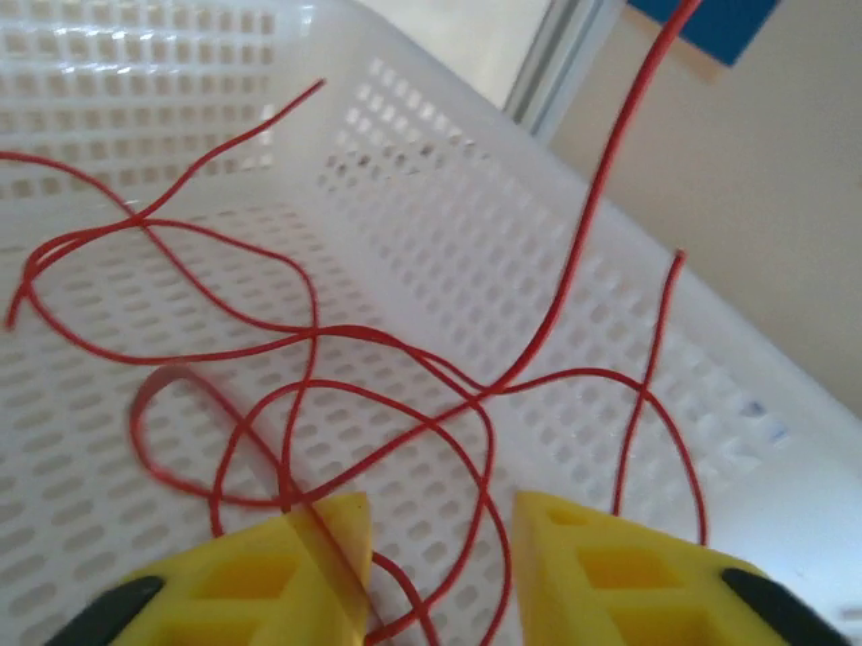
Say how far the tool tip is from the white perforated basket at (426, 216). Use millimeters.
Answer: 191
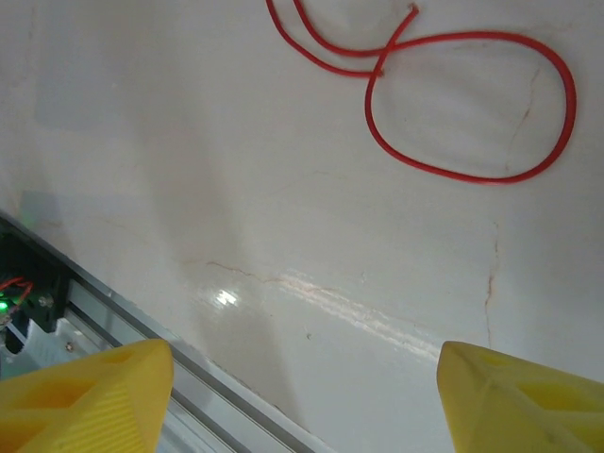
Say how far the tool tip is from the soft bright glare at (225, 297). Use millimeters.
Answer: 159
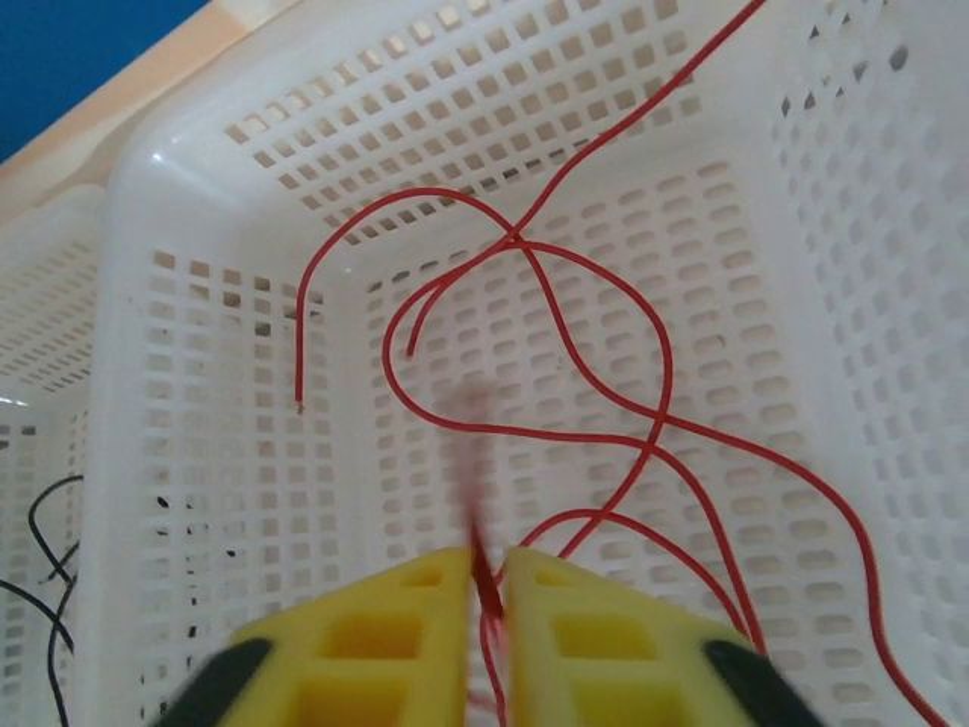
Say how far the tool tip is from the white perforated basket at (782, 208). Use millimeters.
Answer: 172
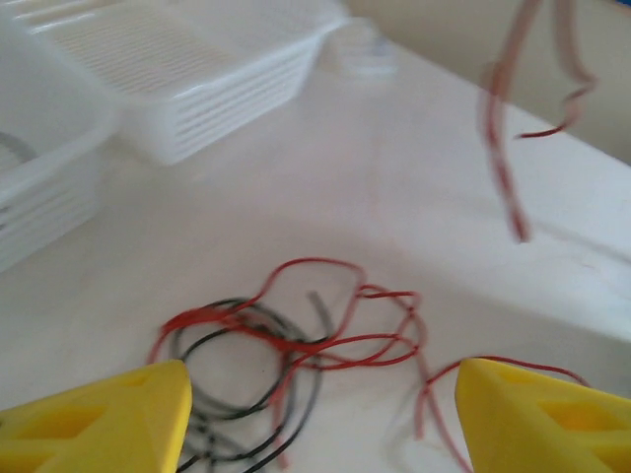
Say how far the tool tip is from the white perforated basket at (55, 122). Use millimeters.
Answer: 352
